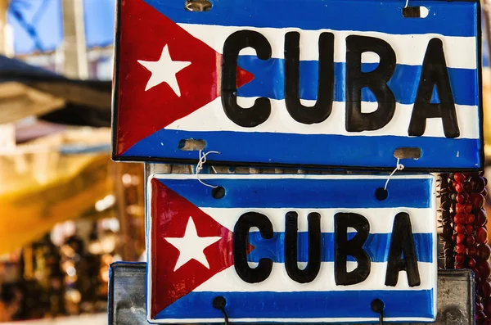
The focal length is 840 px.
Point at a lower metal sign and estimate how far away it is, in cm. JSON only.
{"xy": [290, 248], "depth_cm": 67.8}
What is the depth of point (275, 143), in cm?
67.7
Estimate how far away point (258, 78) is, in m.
0.677
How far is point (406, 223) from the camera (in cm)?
68.1
